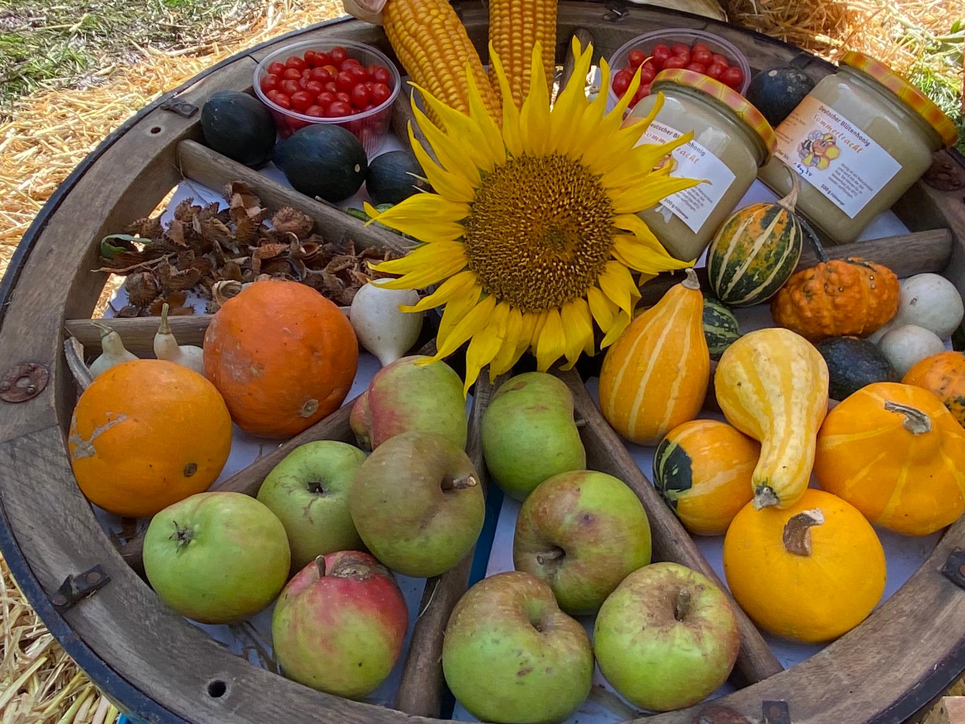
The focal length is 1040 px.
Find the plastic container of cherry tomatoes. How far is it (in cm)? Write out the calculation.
Pixel: (352, 123)
Opposite edges: (256, 72), (391, 109)
Size in the image = √((391 − 256)² + (109 − 72)²) = 140 px
True size ≈ 10.7 cm
Distance = focal length × true size ÷ size in the image = 1040 × 10.7 ÷ 140 = 79.5 cm
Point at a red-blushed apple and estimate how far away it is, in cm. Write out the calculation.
Pixel: (665, 638)
Opposite edges: (642, 708), (688, 568)
Size in the image = √((688 − 642)² + (708 − 568)²) = 147 px
True size ≈ 6.7 cm
Distance = focal length × true size ÷ size in the image = 1040 × 6.7 ÷ 147 = 47.4 cm
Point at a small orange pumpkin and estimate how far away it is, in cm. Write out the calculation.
Pixel: (148, 436)
Opposite edges: (74, 475), (223, 400)
Size in the image = √((223 − 74)² + (475 − 400)²) = 167 px
True size ≈ 8.6 cm
Distance = focal length × true size ÷ size in the image = 1040 × 8.6 ÷ 167 = 53.6 cm
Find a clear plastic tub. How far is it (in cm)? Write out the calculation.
Pixel: (685, 40)
Opposite edges: (610, 56), (743, 54)
Size in the image = √((743 − 610)² + (56 − 54)²) = 133 px
True size ≈ 10.7 cm
Distance = focal length × true size ÷ size in the image = 1040 × 10.7 ÷ 133 = 83.7 cm
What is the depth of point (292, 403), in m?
0.573
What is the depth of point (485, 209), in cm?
54.6
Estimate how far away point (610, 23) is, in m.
0.830
